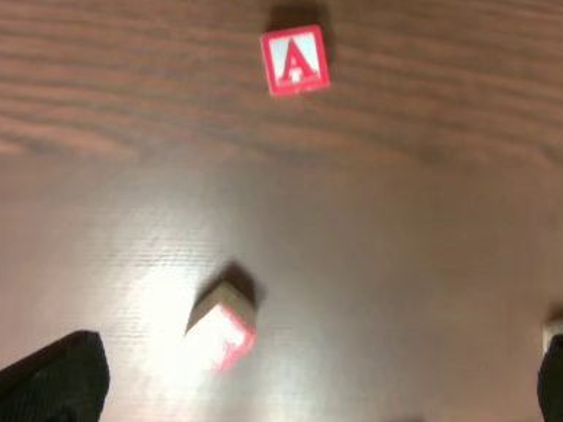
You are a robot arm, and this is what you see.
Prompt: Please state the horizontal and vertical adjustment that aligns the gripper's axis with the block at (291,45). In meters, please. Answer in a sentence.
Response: To line the gripper up with the block at (291,45) in its own frame, it should move 0.013 m left and 0.033 m up.

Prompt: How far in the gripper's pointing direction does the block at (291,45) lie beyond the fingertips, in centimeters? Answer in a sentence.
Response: For the fingertips to be even with the block at (291,45), the arm must advance 16.7 cm.

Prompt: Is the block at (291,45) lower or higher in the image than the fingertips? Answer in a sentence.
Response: The block at (291,45) is higher in the image.

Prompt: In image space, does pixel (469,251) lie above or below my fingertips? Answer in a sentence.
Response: In the image, pixel (469,251) is above the fingertips.

